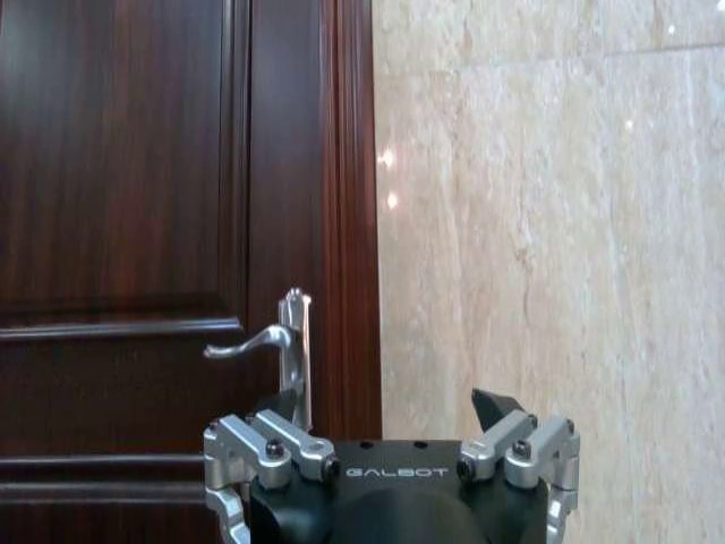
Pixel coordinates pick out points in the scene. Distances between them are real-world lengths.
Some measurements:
[request] Checking: how far is pixel 465,104 from pixel 236,253? No need to be exact.
[reply] ~34 cm.
[request] With pixel 465,104 as zero, what's the depth of pixel 236,253? No need to be exact.
[reply] ~12 cm.
[request] Distance from camera to pixel 693,506: does it exceed 20 cm?
[reply] Yes.
[request] Now find how far pixel 547,240 is from pixel 164,415. No need to be exact.
[reply] ~53 cm.
[request] Work out whether pixel 547,240 or pixel 164,415 is the more distant one.
[reply] Pixel 164,415.
[request] distance from pixel 585,343 to pixel 182,36? No need to be exact.
[reply] ~62 cm.
